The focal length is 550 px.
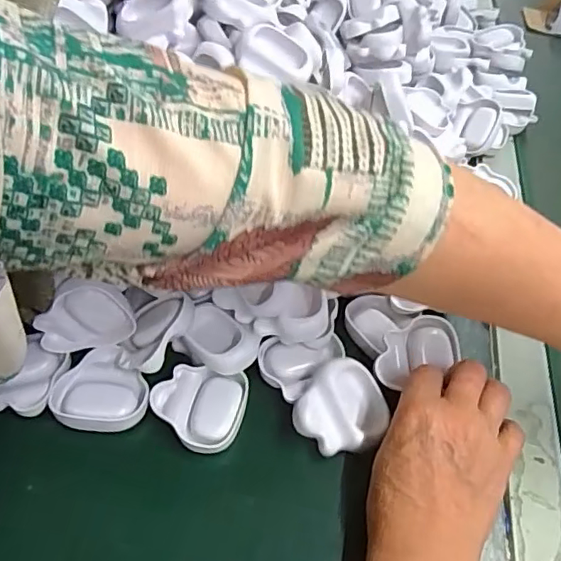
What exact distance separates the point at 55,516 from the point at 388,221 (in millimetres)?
265

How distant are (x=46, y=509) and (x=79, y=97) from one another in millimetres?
255

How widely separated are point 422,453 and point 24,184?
9.71 inches

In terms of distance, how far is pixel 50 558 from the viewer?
1.045ft

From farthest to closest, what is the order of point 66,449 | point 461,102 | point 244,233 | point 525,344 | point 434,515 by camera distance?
point 461,102, point 525,344, point 66,449, point 434,515, point 244,233

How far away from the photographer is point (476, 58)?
0.653 metres

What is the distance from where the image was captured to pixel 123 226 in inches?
9.25

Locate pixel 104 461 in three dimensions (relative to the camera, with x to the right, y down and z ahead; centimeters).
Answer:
(-11.5, 11.9, 36.0)

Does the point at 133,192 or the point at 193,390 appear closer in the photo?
the point at 133,192

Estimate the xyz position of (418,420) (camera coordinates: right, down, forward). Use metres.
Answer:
(0.080, 0.081, 0.319)

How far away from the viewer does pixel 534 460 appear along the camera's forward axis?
0.371 metres

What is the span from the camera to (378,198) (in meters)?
0.267

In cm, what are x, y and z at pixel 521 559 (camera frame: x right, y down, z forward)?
(14.5, 16.8, 33.0)

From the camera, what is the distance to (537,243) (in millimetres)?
287

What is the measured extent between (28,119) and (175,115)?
5.9 centimetres

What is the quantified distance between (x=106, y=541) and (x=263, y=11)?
0.413m

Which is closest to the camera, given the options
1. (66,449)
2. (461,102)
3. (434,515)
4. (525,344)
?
(434,515)

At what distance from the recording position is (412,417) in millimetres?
322

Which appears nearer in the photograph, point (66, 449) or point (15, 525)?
point (15, 525)

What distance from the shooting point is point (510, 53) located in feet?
2.159

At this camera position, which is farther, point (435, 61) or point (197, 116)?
point (435, 61)

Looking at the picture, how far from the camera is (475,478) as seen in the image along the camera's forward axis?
309 mm

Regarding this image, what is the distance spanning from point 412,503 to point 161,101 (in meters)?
0.245
